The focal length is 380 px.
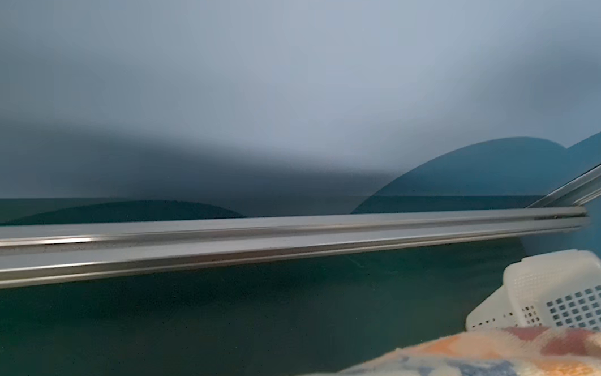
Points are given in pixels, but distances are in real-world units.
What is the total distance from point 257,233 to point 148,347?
0.132m

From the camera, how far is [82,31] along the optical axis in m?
0.199

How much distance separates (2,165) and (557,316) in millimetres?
674

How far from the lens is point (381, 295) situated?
459 mm

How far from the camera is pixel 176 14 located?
0.206 meters

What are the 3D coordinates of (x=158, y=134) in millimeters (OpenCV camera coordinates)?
(-104, -35, 282)

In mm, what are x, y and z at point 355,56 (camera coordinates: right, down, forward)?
(38, -83, 269)

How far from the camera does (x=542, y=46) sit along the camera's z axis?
1.015 ft

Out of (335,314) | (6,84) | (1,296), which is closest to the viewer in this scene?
(6,84)

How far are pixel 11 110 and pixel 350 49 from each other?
0.211 metres

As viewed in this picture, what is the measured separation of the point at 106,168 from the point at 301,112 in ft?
0.520

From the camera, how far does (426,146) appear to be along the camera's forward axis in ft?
1.329

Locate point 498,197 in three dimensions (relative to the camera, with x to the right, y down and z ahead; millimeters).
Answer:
(312, 17, 597)

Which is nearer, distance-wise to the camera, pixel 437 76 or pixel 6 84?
pixel 6 84

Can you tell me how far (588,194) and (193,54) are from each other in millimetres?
636

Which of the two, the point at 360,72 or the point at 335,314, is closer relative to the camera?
the point at 360,72

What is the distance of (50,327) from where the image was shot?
298mm

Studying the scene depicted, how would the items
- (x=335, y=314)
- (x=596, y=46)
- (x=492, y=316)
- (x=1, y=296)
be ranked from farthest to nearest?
1. (x=492, y=316)
2. (x=335, y=314)
3. (x=596, y=46)
4. (x=1, y=296)

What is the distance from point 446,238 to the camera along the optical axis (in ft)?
1.577

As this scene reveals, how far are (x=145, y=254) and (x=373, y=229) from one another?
233 mm

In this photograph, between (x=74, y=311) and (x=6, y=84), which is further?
(x=74, y=311)

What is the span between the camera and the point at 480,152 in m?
0.452

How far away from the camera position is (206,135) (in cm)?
29.8
